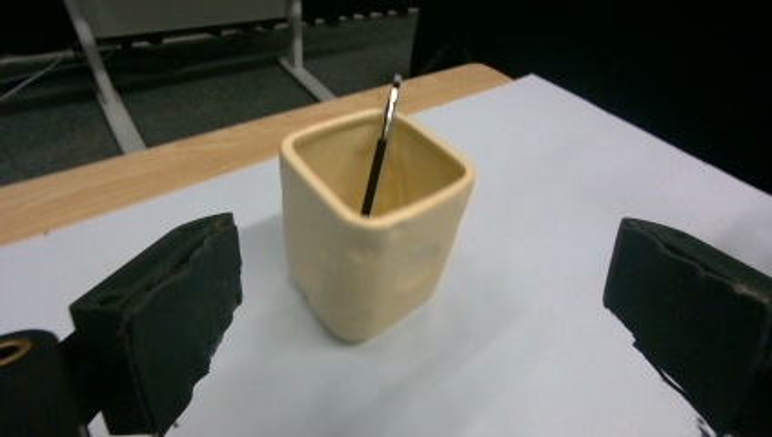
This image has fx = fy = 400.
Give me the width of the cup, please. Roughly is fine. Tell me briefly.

It measures about 120 mm.

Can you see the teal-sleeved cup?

No.

